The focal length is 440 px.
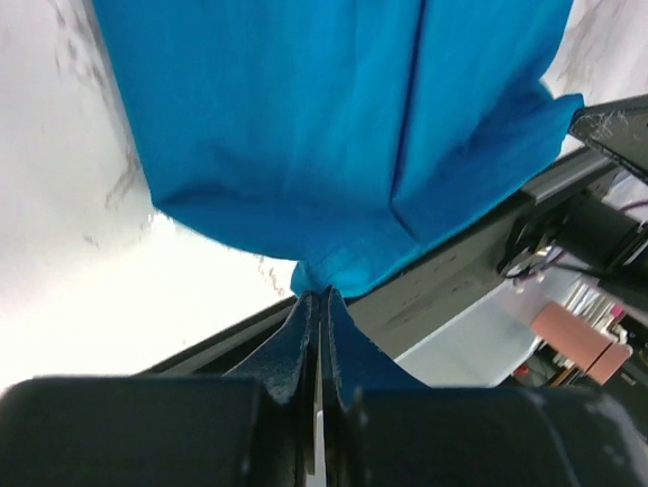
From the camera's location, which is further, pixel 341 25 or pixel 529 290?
pixel 529 290

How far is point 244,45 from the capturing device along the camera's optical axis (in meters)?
0.13

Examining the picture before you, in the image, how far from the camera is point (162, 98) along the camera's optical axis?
12.7 centimetres

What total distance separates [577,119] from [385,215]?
117 mm

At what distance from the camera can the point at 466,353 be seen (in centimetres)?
55.7

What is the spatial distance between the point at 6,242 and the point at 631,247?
1.509ft

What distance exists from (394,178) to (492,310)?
355 mm

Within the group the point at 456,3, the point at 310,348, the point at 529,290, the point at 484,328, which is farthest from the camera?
the point at 529,290

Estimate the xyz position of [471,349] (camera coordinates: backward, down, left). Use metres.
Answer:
(-0.559, 0.135, -0.187)

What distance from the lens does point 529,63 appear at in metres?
0.23

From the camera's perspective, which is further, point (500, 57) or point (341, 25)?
point (500, 57)

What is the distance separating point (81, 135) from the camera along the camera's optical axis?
4.84 inches

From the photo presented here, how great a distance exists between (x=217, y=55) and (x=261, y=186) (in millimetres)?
52

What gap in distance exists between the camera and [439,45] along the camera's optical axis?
18.6 centimetres

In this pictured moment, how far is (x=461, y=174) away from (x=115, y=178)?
170 mm

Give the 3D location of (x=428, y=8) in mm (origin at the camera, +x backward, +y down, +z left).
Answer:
(-171, -92, -41)

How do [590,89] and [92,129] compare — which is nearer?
[92,129]

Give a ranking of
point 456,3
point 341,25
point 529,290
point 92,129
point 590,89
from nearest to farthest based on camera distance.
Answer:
point 92,129
point 341,25
point 456,3
point 590,89
point 529,290

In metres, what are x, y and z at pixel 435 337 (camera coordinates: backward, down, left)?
(-0.433, 0.093, -0.110)

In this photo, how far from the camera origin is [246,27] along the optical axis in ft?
0.43

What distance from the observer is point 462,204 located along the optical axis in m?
0.23

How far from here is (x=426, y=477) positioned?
0.097 ft
